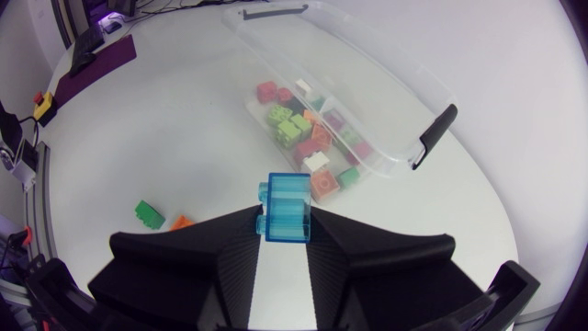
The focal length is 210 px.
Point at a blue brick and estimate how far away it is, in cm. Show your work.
Location: (286, 208)
Endpoints: (285, 173), (285, 242)
Apparent size = 242 - 173 = 69 px
Physical size ≈ 3.2 cm
Distance from the camera = focal length × physical size / apparent size = 210 × 3.2 / 69 = 9.7 cm
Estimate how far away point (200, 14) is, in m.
0.610
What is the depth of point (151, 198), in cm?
25.4
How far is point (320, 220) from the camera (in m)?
0.074
